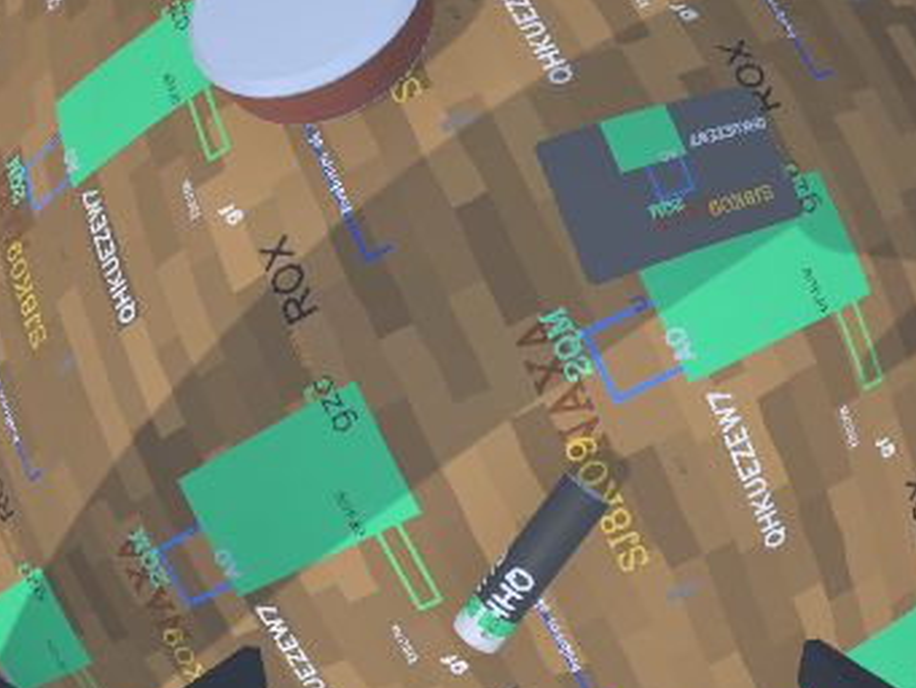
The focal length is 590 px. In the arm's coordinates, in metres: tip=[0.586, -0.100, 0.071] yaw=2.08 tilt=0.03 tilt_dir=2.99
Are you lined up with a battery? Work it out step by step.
Battery: pixel (530, 563)
Spot straight below the gripper: (526, 545)
Gap right in the picture ≈ 0.002 m
Gap up in the picture ≈ -0.005 m
Picture right, in the arm's axes = (cos(yaw), sin(yaw)) = (cos(2.08), sin(2.08)) = (-0.487, 0.873)
Picture up, in the arm's axes = (-sin(yaw), cos(yaw)) = (-0.873, -0.487)
Move = gap right × picture right + gap up × picture up = 0.002 × (-0.487, 0.873) + (-0.005) × (-0.873, -0.487) = (0.003, 0.004) m
Target = tip + move = (0.586, -0.100) + (0.003, 0.004) = (0.589, -0.096) m
Distance to move = √(0.003² + 0.004²) = 0.005 m
Lined up (within 0.02 m)? 0.005 < 0.02, so yes
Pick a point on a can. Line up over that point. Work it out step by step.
Can: pixel (312, 12)
Spot straight below the gripper: (526, 545)
Gap right in the picture ≈ -0.066 m
Gap up in the picture ≈ 0.172 m
Picture right, in the arm's axes = (cos(yaw), sin(yaw)) = (cos(2.08), sin(2.08)) = (-0.487, 0.873)
Picture up, in the arm's axes = (-sin(yaw), cos(yaw)) = (-0.873, -0.487)
Move = gap right × picture right + gap up × picture up = -0.066 × (-0.487, 0.873) + 0.172 × (-0.873, -0.487) = (-0.118, -0.141) m
Target = tip + move = (0.586, -0.100) + (-0.118, -0.141) = (0.468, -0.241) m
Distance to move = √((-0.118)² + (-0.141)²) = 0.184 m
Lined up already (within 0.02 m)? 0.184 ≥ 0.02, so no
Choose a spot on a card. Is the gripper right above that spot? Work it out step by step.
Card: pixel (667, 181)
Spot straight below the gripper: (526, 545)
Gap right in the picture ≈ 0.050 m
Gap up in the picture ≈ 0.120 m
Picture right, in the arm's axes = (cos(yaw), sin(yaw)) = (cos(2.08), sin(2.08)) = (-0.487, 0.873)
Picture up, in the arm's axes = (-sin(yaw), cos(yaw)) = (-0.873, -0.487)
Move = gap right × picture right + gap up × picture up = 0.050 × (-0.487, 0.873) + 0.120 × (-0.873, -0.487) = (-0.129, -0.015) m
Target = tip + move = (0.586, -0.100) + (-0.129, -0.015) = (0.457, -0.115) m
Distance to move = √((-0.129)² + (-0.015)²) = 0.130 m
Lined up (within 0.02 m)? 0.130 ≥ 0.02, so no
